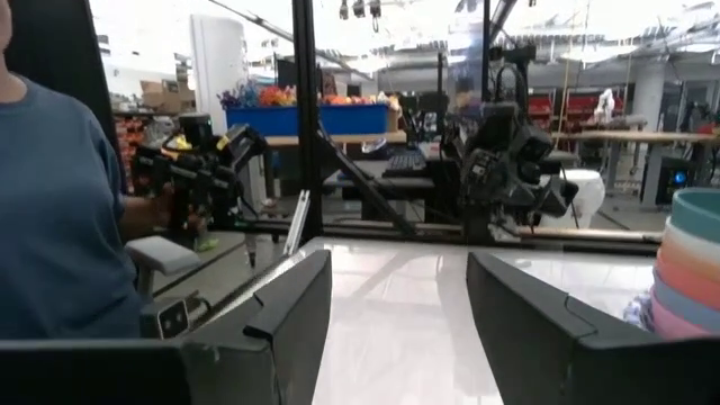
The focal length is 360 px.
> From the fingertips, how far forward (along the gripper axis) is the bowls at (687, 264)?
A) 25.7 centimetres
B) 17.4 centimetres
B
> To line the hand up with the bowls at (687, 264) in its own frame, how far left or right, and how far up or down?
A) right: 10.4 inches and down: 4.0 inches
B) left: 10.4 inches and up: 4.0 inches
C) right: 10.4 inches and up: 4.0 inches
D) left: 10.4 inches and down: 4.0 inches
A
